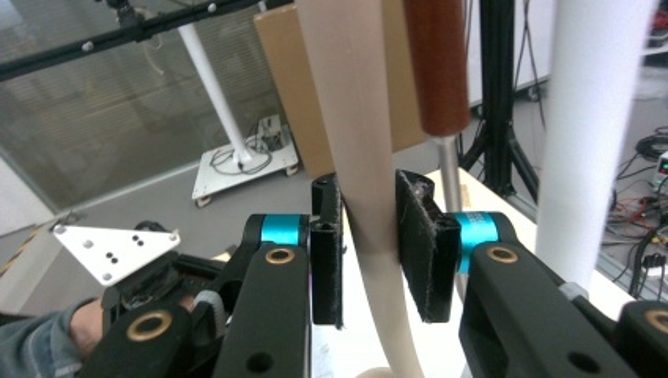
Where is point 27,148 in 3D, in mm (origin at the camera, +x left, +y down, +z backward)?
(2059, -264, -2281)

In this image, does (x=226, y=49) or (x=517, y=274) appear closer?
(x=517, y=274)

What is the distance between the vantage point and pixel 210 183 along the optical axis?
210.6cm

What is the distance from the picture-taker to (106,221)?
224.7cm

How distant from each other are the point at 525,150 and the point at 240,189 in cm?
160.5

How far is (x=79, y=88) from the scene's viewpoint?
86.18 inches

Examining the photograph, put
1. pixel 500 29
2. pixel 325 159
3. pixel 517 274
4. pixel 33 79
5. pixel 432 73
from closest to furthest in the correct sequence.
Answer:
pixel 517 274 → pixel 432 73 → pixel 500 29 → pixel 325 159 → pixel 33 79

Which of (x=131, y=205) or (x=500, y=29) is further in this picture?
(x=131, y=205)

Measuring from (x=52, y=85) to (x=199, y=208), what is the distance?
4.083ft

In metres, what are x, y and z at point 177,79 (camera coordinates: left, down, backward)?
(1.055, -0.730, -2.290)

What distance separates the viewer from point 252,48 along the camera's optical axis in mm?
2234

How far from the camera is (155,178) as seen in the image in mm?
2565

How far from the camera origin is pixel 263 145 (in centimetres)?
227.7

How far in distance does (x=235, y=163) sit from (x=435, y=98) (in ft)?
7.345

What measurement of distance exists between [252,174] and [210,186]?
10.80 inches

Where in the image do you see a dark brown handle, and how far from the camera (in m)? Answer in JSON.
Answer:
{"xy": [432, 65], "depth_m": 0.113}

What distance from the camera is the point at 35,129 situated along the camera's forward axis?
2.243 meters

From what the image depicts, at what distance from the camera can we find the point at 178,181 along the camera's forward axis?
2.449 meters
